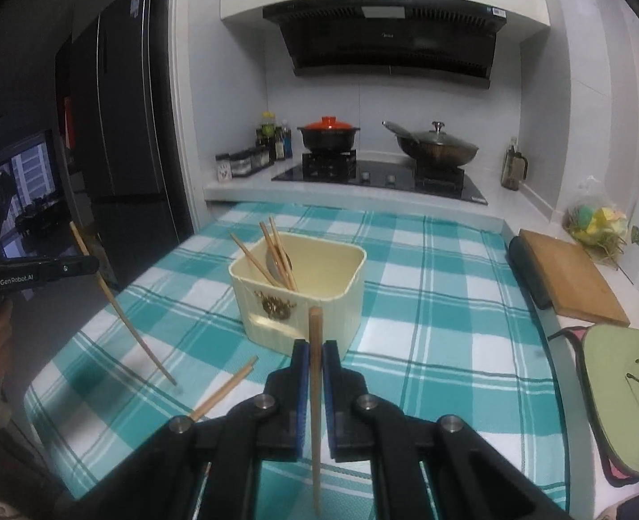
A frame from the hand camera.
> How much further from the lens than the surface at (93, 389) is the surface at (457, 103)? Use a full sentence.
Along the viewing axis, the surface at (457, 103) lies beyond the surface at (93, 389) by 0.694 m.
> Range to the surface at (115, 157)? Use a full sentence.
In this image, the depth of the surface at (115, 157) is roughly 0.960 m.
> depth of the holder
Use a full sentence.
Relative to the camera, the holder sits at a depth of 0.297 m.
